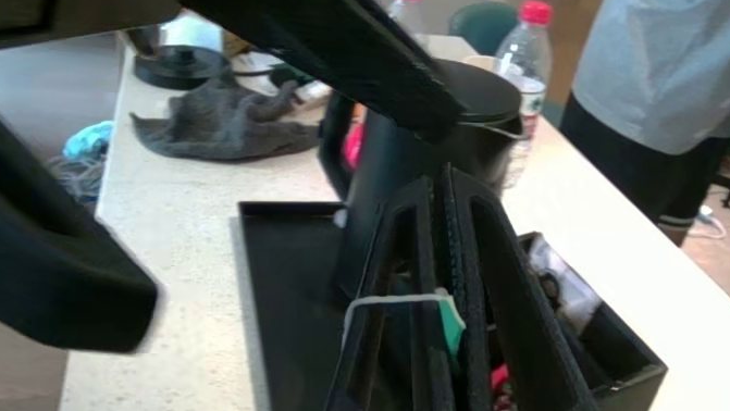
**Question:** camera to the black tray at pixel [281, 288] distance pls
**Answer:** 60.6 centimetres

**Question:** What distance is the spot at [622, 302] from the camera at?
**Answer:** 64.5 centimetres

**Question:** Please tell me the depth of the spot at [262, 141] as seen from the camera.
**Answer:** 79.6 centimetres

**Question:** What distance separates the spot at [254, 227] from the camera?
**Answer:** 68.4 centimetres

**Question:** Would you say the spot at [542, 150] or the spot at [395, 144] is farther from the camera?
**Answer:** The spot at [542, 150]

